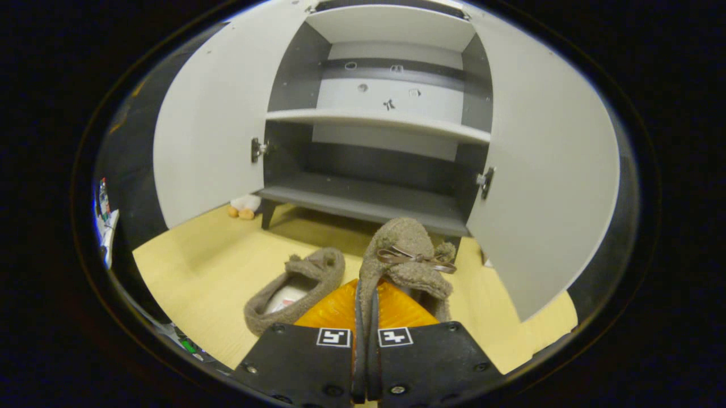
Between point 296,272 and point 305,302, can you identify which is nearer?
point 305,302

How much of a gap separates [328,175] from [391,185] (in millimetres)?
194

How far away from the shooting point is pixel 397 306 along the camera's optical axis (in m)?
0.098

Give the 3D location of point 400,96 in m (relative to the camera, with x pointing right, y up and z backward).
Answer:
(0.111, 0.392, -0.456)

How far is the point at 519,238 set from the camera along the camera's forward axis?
14.9cm

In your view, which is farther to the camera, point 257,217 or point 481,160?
point 257,217

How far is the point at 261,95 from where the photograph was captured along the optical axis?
27.1 cm

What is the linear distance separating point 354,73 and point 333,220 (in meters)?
0.557

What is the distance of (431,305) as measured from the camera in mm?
121

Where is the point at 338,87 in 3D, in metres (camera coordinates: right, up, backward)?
(-0.086, 0.462, -0.481)

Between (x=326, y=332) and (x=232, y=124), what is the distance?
1.232 feet

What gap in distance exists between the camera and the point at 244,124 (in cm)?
26.4

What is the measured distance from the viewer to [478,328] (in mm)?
191

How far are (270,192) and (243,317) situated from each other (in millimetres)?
291

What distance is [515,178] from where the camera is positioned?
170 mm

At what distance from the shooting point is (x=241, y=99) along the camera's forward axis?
0.739ft

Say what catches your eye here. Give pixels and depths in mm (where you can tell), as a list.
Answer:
- fuzzy brown slipper (405, 249)
- penguin toy (245, 204): 449 mm
